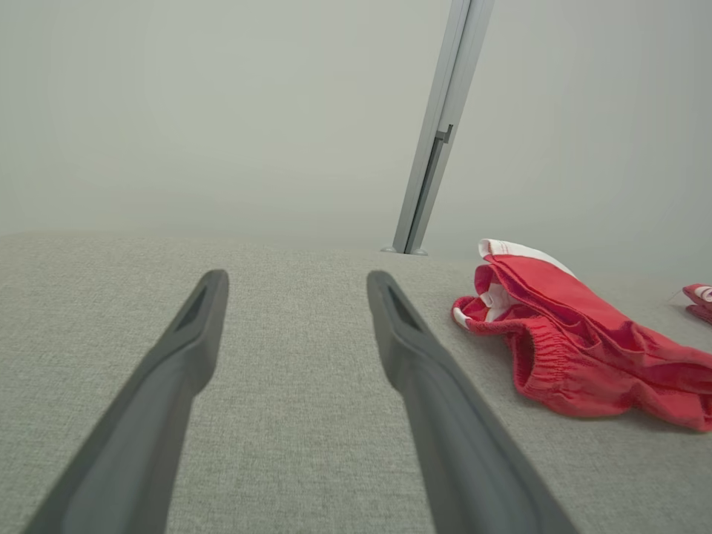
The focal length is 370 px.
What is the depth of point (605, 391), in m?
0.227
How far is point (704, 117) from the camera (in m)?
0.660
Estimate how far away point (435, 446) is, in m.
0.061
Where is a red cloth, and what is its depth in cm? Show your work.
Location: (597, 366)
Endpoints: (564, 414), (619, 313)
Apparent span = √((619 - 564)² + (414 - 313)²) = 115 px
True span ≈ 7.6 cm
Depth = focal length × true span / apparent span = 370 × 7.6 / 115 = 24.5 cm
